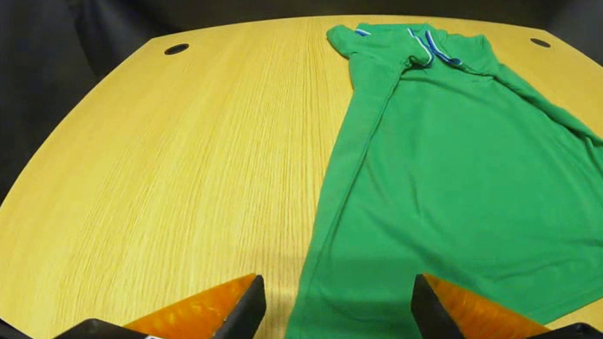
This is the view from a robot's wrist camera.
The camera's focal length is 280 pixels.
1. Compute the norm of the vector from point column 396, row 303 to point column 364, row 64. I need it in cm. Digits only.
33.2
2. Check if point column 435, row 197 is closer to camera than point column 418, row 12.
Yes.
3. closer one? point column 483, row 226 / point column 364, row 64
point column 483, row 226
4. how much behind point column 396, row 303 is point column 529, row 204
I need it in cm. Digits only.
2.8
5. please estimate depth for point column 138, row 285
I need it in cm. Digits only.
18.0
6. Point column 483, row 226 to point column 529, row 204, how far in cm? Digits only.
6.0
7. Distance of point column 435, row 197 relative to point column 138, row 285 in cm? Digits only.
26.3
